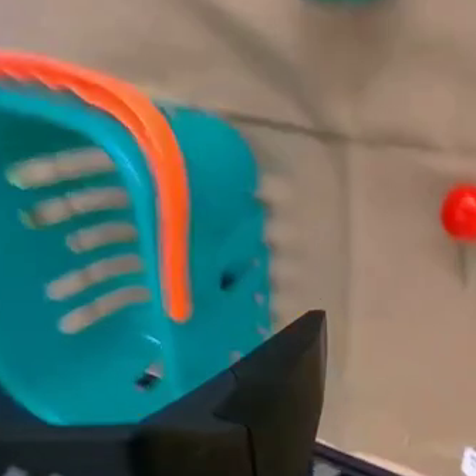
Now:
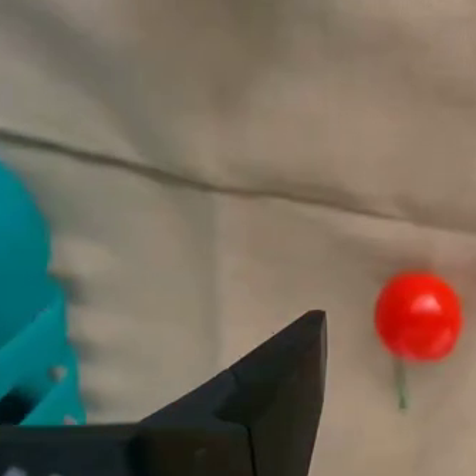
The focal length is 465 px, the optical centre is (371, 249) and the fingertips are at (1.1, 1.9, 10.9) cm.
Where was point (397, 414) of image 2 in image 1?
[460, 287]
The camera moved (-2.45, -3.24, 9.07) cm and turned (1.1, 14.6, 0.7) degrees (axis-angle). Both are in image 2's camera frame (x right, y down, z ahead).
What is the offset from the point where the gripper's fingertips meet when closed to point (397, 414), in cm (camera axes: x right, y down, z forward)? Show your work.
Match in image 1: (460, 287)
Lens distortion: small
Corrected for the turn = (460, 287) rotated by (-1.1, -14.6, -0.7) degrees = (341, 295)
Parallax in y = 295 − 414 = -119 px
Pixels from centre = 295 − 249 = 46 px
Depth = (focal length × move down − pixels from centre × move ahead) ÷ parallax = (465 × (-3.24) − 46 × 9.07) ÷ (-119) = (-1506.6 − 417.22) ÷ (-119) = -1923.82 ÷ (-119) = 16.2 cm
Right of the camera = (x − centre x) × depth ÷ focal length = (397 − 371) × 16.2 ÷ 465 = 0.9 cm
Down from the camera = (y − centre y) × depth ÷ focal length = (414 − 249) × 16.2 ÷ 465 = 5.7 cm
Offset = (right, down, depth) − fingertips = (0.9, 5.7, 16.2) − (1.1, 1.9, 10.9) = (-0.2, 3.8, 5.3) cm
Would closing now pinch that exact spot? no
